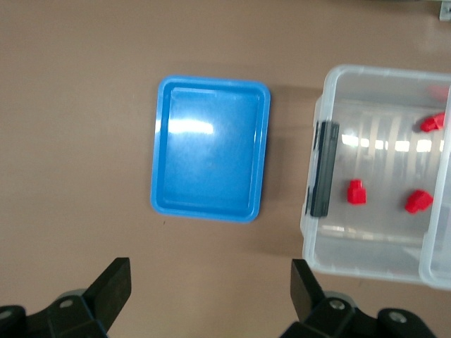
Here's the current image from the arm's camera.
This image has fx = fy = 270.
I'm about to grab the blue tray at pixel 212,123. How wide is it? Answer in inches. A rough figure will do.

Approximately 10 inches.

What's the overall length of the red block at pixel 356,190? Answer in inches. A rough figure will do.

Approximately 2 inches.

